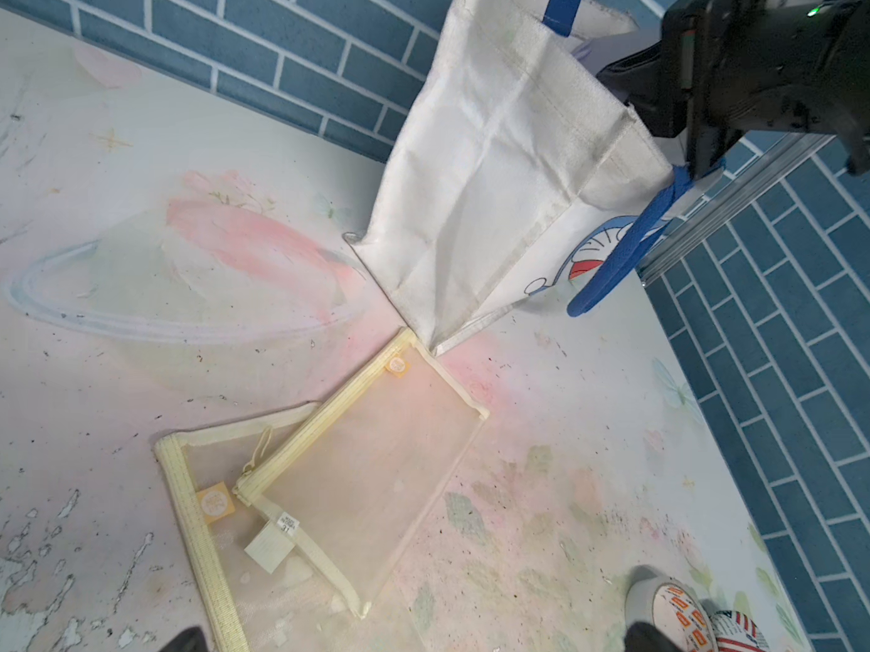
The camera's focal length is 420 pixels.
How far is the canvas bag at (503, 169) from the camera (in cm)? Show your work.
Actual span ≈ 24.1 cm
Edge pixels: (383, 289), (595, 79)
Apparent span = √((595 − 383)² + (289 − 79)²) = 298 px
Distance from the camera = focal length × actual span / apparent span = 420 × 24.1 / 298 = 34.0 cm
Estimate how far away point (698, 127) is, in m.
0.259
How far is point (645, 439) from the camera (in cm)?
55.2
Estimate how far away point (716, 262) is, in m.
0.740
